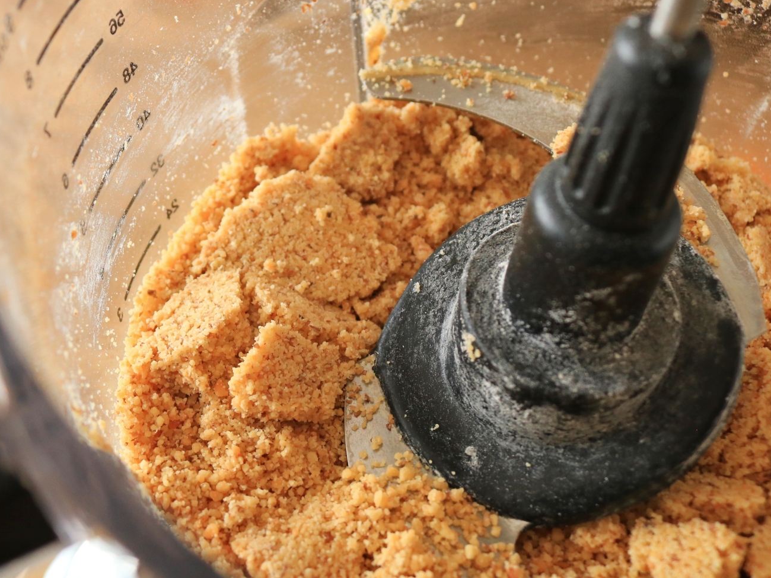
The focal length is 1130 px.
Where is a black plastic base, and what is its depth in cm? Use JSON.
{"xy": [539, 431], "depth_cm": 22.4}
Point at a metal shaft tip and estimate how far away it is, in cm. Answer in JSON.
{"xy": [680, 0], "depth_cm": 15.5}
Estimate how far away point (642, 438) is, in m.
0.224
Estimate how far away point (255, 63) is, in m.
0.286
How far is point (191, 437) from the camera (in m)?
0.244
